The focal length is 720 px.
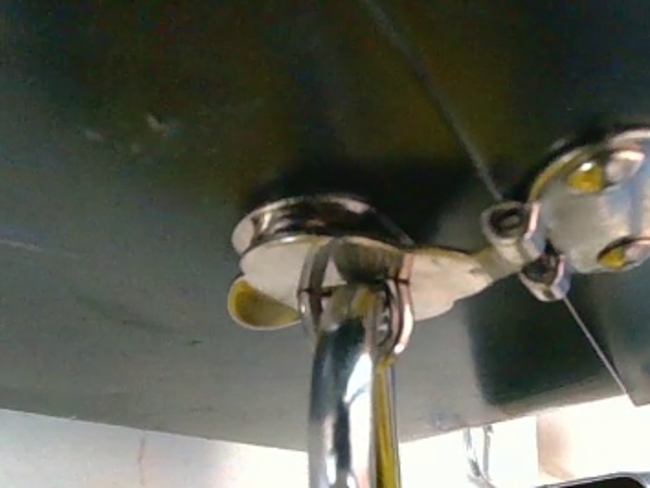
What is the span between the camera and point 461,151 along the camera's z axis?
0.062 metres

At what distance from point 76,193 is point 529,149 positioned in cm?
4.0

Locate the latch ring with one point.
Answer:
(322, 411)

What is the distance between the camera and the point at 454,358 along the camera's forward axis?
12.1 centimetres

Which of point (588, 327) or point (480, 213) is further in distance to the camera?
point (588, 327)

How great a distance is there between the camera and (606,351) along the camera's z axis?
120mm

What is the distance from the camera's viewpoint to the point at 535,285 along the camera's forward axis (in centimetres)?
7.9

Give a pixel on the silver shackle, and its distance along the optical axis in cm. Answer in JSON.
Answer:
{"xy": [349, 448], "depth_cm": 6.2}

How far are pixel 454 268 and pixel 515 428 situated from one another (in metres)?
0.443

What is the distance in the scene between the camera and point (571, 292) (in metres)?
0.096

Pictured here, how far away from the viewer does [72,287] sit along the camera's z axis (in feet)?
0.276

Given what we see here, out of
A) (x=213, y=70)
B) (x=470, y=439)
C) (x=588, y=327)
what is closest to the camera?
(x=213, y=70)

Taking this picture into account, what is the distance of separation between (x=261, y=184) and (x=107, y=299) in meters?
0.032

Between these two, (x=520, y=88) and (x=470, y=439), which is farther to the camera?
(x=470, y=439)

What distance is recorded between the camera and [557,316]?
104mm

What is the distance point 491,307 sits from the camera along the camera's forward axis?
0.099 meters

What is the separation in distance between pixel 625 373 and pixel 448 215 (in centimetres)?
8.1

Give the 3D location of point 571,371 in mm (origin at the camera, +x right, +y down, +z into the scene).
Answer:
(46, 24, 130)

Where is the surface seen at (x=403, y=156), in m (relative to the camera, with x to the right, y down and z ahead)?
(0.007, -0.007, 0.062)
